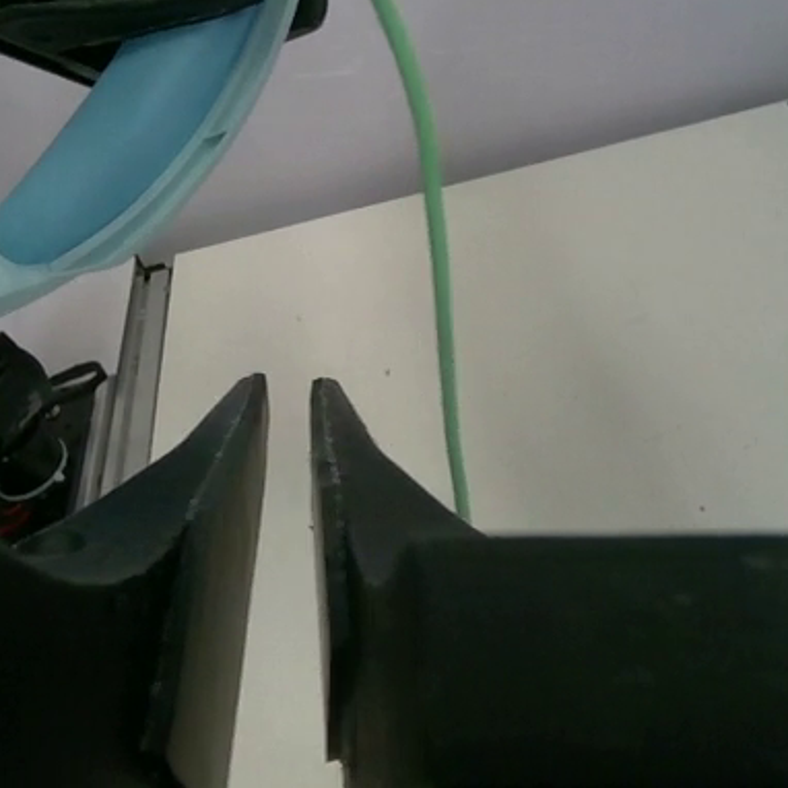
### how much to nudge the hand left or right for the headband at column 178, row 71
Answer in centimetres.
3.1 cm to the left

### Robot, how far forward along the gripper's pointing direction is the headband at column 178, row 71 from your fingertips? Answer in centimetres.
9.5 cm

